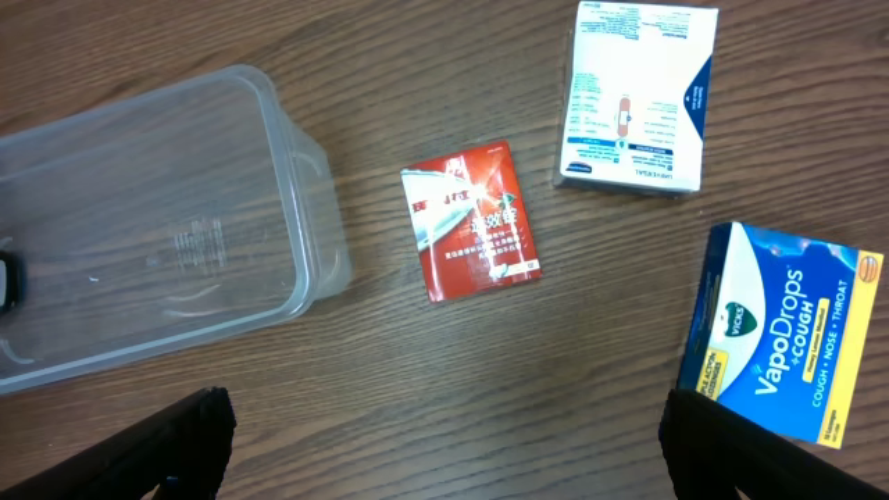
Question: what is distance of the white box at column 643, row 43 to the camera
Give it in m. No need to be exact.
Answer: About 0.26 m.

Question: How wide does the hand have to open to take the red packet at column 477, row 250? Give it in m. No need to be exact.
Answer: About 0.07 m.

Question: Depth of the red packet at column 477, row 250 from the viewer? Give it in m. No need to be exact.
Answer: About 0.27 m.

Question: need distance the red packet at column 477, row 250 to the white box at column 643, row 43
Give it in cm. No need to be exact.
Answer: About 16 cm.

